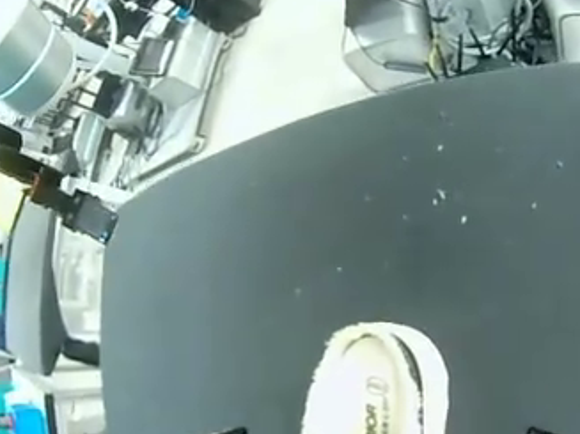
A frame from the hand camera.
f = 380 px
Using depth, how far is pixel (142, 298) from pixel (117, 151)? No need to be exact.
Looks like 2497 millimetres.
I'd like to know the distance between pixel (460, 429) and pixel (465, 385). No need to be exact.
~31 millimetres
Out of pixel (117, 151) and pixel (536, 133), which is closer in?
The closer one is pixel (536, 133).
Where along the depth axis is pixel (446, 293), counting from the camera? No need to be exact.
It's about 226 millimetres away.
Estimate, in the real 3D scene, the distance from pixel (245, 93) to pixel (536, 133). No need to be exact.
Roughly 1638 millimetres in a straight line.
